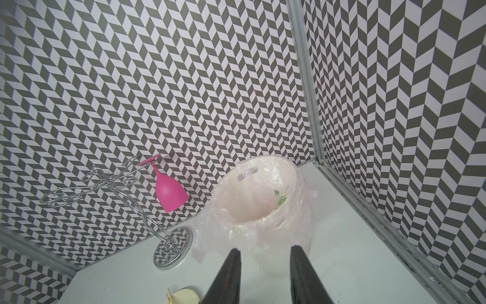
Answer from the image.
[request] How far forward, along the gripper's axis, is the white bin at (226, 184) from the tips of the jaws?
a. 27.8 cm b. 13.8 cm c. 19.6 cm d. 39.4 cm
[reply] a
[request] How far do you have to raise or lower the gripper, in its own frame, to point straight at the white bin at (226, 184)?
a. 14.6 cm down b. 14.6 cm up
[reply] a
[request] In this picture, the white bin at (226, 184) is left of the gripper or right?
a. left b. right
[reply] a
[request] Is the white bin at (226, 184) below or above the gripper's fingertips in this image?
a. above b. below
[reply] a
